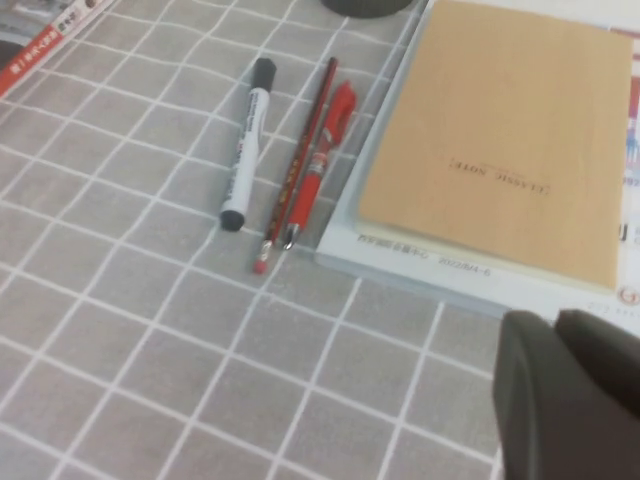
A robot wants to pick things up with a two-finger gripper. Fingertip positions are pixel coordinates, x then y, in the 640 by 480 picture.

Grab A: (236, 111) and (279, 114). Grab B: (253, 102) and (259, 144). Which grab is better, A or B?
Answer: A

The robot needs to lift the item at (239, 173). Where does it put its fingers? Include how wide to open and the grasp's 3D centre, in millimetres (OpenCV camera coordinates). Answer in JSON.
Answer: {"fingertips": [[226, 140], [278, 142]], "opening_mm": 36, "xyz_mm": [-40, -71, 407]}

